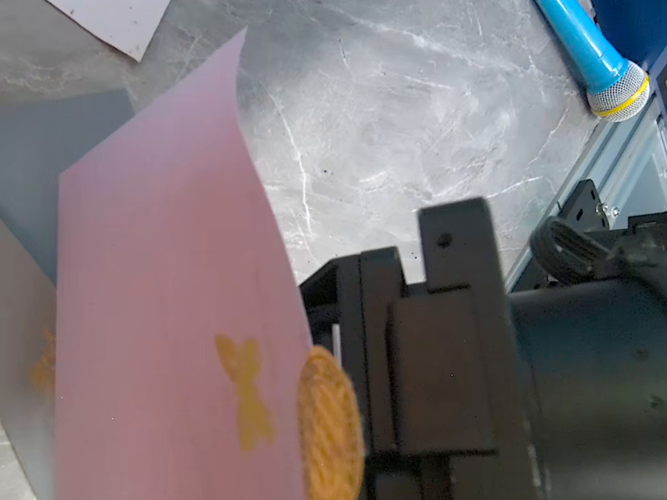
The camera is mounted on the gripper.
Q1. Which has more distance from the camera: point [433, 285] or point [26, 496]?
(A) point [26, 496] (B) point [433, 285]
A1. A

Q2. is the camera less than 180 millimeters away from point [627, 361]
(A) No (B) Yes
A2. B

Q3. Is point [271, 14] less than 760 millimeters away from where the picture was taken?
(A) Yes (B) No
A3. A

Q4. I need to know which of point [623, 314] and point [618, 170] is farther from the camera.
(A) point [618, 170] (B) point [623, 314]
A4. A

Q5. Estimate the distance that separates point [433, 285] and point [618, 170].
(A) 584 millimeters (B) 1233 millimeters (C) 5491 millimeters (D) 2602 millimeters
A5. A

